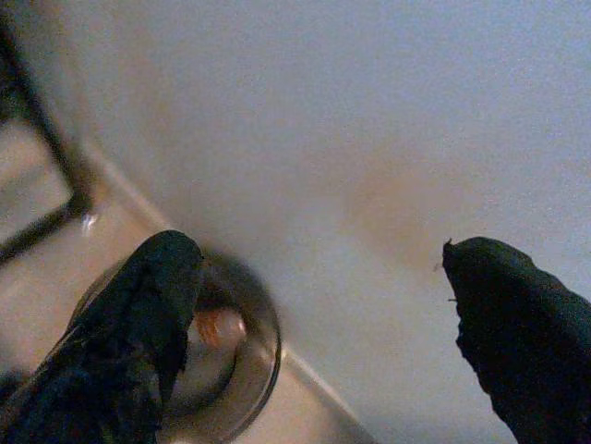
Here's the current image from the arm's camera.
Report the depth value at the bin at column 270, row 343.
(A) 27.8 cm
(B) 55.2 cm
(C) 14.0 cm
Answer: (B)
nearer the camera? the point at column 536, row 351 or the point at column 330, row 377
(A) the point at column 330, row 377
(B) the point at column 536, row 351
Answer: (B)
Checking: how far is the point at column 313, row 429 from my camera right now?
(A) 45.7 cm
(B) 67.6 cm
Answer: (B)
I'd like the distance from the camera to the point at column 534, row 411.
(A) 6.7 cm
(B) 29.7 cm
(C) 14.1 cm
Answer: (A)
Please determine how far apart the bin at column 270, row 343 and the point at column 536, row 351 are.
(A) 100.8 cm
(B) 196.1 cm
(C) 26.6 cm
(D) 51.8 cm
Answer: (D)
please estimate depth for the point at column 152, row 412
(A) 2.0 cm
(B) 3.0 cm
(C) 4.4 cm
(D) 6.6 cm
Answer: (D)
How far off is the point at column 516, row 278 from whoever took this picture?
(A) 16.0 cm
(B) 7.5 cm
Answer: (B)
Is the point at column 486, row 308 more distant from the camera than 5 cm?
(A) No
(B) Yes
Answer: (B)
